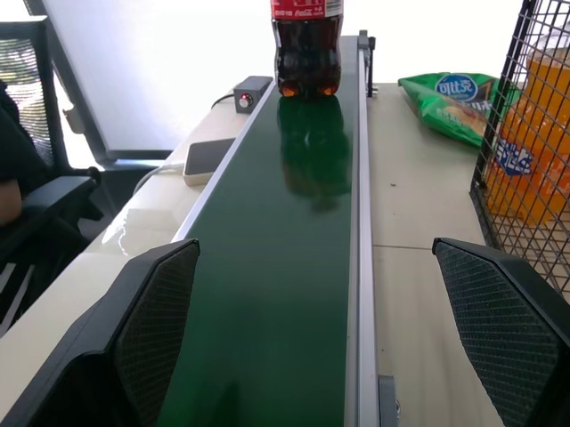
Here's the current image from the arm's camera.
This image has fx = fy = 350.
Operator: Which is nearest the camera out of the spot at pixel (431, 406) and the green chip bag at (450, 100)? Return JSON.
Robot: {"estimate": "spot at pixel (431, 406)"}
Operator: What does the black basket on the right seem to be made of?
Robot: Metal wire mesh
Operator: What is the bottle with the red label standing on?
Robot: The green conveyor belt
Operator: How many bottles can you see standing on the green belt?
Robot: One
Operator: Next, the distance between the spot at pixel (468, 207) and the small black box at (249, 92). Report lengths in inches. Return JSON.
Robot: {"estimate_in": 12.7}
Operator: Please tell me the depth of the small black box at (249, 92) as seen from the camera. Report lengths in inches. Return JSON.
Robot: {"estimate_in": 19.2}
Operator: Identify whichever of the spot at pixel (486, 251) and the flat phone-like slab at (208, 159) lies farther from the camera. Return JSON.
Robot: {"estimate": "flat phone-like slab at (208, 159)"}
